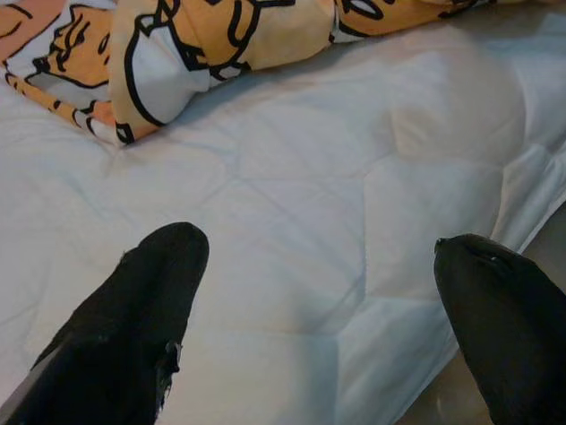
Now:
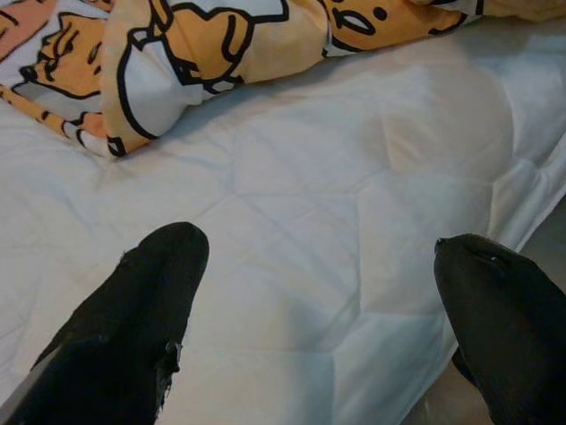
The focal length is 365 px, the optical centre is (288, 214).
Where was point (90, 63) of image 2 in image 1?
[100, 53]
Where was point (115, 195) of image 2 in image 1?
[124, 181]
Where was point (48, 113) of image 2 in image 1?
[60, 102]
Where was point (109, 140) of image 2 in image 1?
[118, 126]
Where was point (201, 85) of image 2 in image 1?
[207, 71]
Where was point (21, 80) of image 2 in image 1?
[35, 71]
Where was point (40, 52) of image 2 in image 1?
[53, 44]
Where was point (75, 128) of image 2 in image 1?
[85, 116]
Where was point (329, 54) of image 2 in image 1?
[336, 39]
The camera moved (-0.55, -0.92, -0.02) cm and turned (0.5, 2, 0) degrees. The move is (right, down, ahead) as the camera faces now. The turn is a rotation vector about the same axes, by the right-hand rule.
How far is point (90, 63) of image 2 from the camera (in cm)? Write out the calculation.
In image 1: (100, 53)
Lens distortion: small
With the camera's turn undone = (100, 53) rotated by (-0.5, -2, 0) degrees = (84, 54)
Disparity in y = 54 - 63 = -9 px, too small to triangulate
Estimated depth: about 37.9 cm
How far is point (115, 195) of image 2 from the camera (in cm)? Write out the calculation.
In image 1: (124, 181)
Lens distortion: small
With the camera's turn undone = (124, 181) rotated by (-0.5, -2, 0) degrees = (109, 184)
Disparity in y = 184 - 195 = -11 px
Pixels from centre = 184 - 214 = -30 px
Depth = (focal length * move down - pixels from centre * move ahead) / disparity = (365 * (-0.92) - (-30) * (-0.02)) / (-11) = (-335.8 - 0.6) / (-11) = -336.4 / (-11) = 30.6 cm
